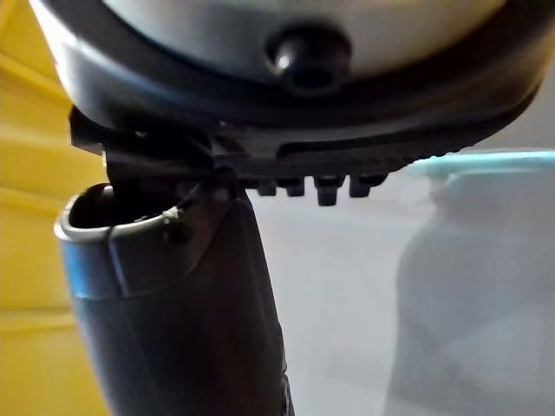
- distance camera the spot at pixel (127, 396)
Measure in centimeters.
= 7.1
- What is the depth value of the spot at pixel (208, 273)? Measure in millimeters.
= 67
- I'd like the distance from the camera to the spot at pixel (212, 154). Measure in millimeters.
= 69
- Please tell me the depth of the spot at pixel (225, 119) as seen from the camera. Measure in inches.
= 2.3
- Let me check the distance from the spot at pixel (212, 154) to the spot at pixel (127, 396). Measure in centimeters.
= 7.0
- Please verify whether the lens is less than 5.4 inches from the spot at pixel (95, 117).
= yes
